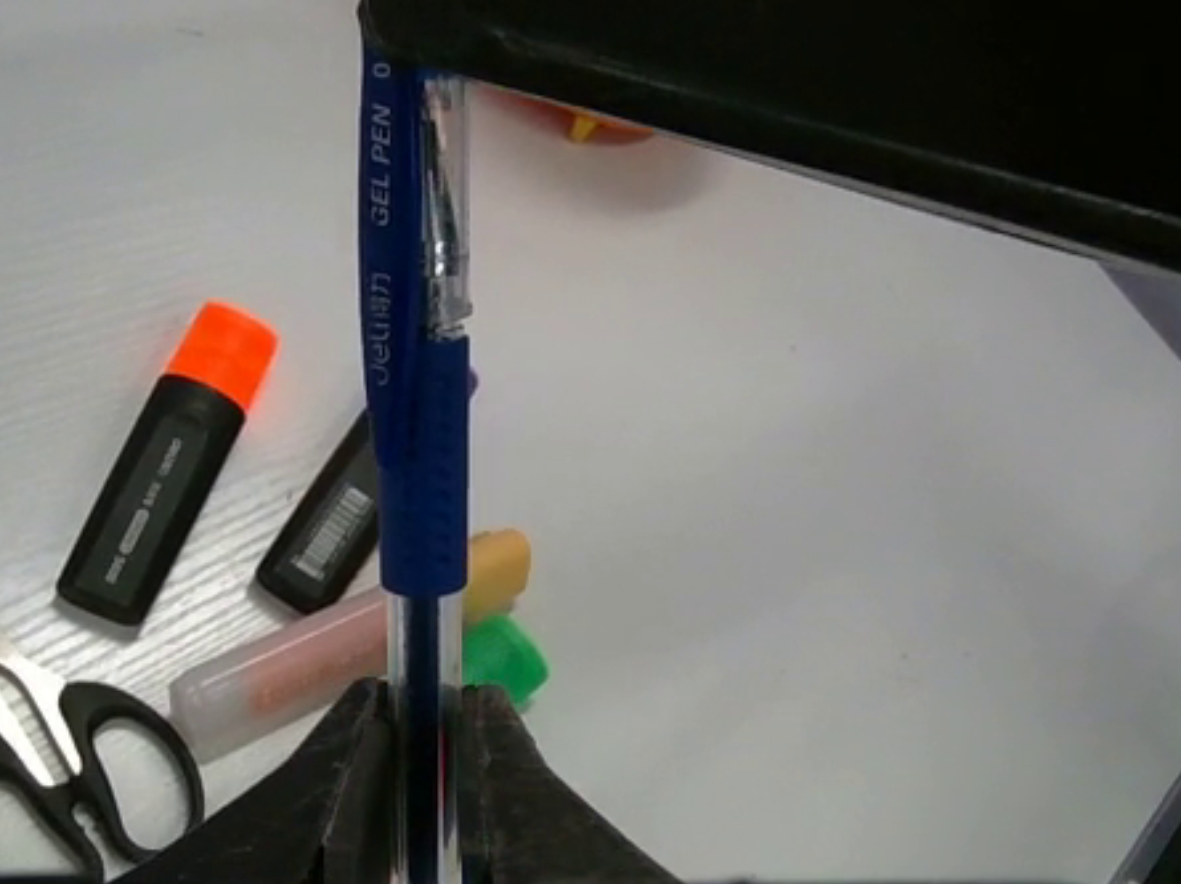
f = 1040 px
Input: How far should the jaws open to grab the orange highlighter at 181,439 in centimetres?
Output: 2.6 centimetres
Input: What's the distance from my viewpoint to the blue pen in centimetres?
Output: 11.0 centimetres
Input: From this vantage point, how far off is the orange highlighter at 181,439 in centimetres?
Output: 29.0 centimetres
